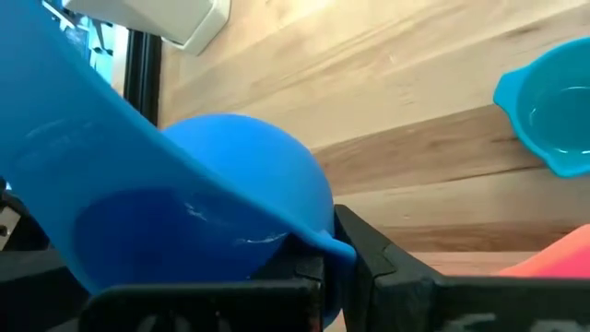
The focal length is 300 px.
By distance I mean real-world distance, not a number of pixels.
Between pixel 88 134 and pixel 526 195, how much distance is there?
0.20 m

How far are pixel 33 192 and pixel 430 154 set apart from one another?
20.1cm

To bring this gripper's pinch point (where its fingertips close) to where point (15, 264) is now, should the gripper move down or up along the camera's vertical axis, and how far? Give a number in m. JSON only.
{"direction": "down", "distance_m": 0.018}

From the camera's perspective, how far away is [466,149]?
189mm

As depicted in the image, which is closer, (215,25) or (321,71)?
(321,71)

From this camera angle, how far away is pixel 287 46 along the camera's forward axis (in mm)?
300

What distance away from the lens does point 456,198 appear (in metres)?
0.19

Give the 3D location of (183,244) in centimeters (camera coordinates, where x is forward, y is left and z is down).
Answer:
(8.2, 3.2, 2.1)

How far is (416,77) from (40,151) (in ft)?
0.71

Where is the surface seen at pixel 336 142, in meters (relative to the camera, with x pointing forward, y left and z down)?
(0.250, -0.030, -0.021)

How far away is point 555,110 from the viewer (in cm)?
15.2

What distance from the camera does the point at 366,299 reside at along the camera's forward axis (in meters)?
0.06

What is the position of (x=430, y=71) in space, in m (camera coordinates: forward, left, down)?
(0.209, -0.092, -0.067)

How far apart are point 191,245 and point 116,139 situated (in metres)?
0.03

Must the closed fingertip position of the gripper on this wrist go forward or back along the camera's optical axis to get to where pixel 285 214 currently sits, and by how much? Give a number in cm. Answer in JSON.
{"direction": "back", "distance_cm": 3.3}

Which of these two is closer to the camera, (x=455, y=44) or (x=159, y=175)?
(x=159, y=175)

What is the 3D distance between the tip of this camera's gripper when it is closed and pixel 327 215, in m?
0.02

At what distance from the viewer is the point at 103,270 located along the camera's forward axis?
0.08 meters

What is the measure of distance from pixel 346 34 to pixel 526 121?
16.0 cm

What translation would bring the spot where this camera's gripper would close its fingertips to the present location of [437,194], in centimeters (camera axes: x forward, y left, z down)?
(8.7, -7.9, -0.1)

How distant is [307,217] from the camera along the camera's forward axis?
0.09 m

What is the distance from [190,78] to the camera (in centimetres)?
40.5

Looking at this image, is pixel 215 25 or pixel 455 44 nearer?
pixel 455 44

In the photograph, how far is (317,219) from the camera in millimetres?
91

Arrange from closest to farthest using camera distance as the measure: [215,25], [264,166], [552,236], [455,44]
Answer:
[264,166]
[552,236]
[455,44]
[215,25]

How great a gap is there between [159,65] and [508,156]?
18.61 inches

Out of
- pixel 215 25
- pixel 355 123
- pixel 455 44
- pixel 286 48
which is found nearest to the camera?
pixel 455 44
